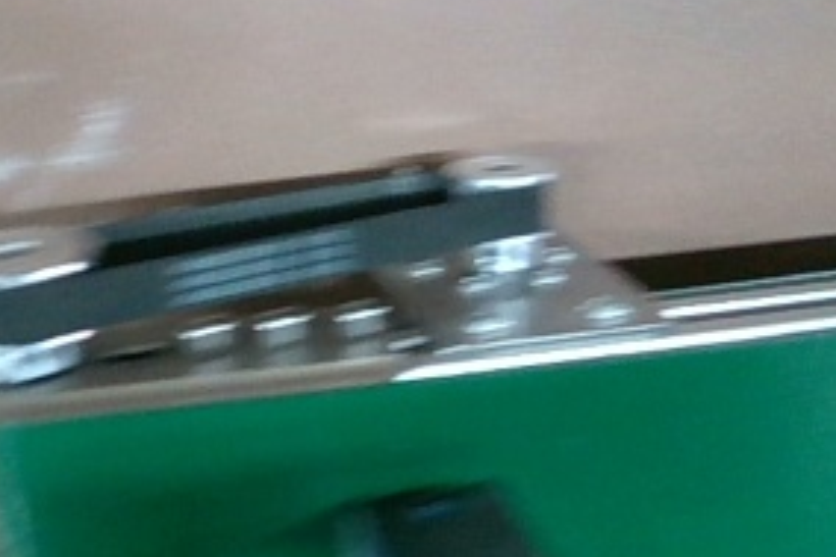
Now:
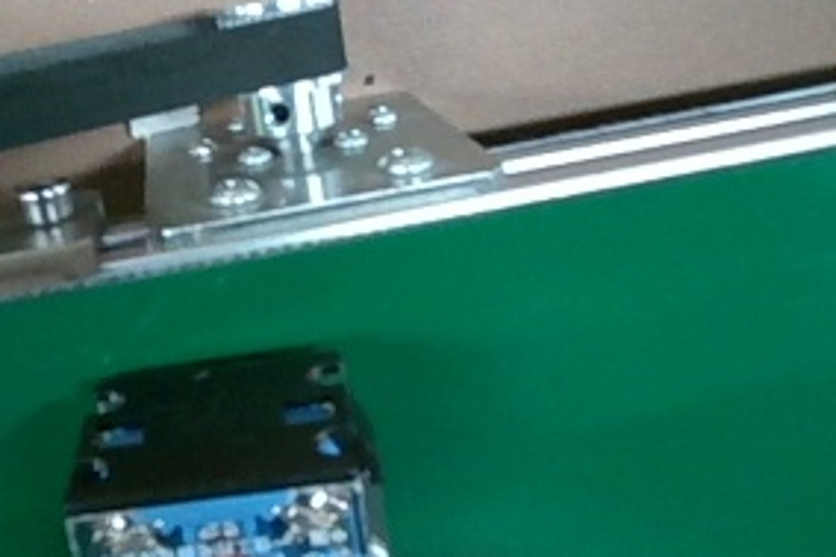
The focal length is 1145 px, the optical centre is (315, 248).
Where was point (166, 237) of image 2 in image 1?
[437, 354]
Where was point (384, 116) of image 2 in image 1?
[553, 257]
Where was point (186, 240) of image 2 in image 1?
[454, 355]
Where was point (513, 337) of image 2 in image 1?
[656, 435]
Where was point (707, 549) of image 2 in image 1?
out of view
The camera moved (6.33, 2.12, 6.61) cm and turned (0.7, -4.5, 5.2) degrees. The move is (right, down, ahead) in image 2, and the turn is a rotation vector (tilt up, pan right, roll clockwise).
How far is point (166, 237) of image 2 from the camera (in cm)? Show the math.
In image 1: (437, 354)
Lens distortion: small
Corrected for the turn = (437, 354) rotated by (-0.7, 4.5, -5.2) degrees = (539, 354)
Shift in x = 539 − 166 = 373 px
Pixels from centre = 539 − 315 = 224 px
Depth = (focal length × move right − pixels from centre × move ahead) ÷ shift = (1145 × 6.33 − 224 × 6.61) ÷ 373 = (7247.85 − 1480.64) ÷ 373 = 5767.21 ÷ 373 = 15.5 cm
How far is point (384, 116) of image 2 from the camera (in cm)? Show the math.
In image 1: (553, 257)
Lens distortion: small
Corrected for the turn = (553, 257) rotated by (-0.7, 4.5, -5.2) degrees = (649, 245)
Shift in x = 649 − 384 = 265 px
Pixels from centre = 649 − 315 = 334 px
Depth = (focal length × move right − pixels from centre × move ahead) ÷ shift = (1145 × 6.33 − 334 × 6.61) ÷ 265 = (7247.85 − 2207.74) ÷ 265 = 5040.11 ÷ 265 = 19.0 cm
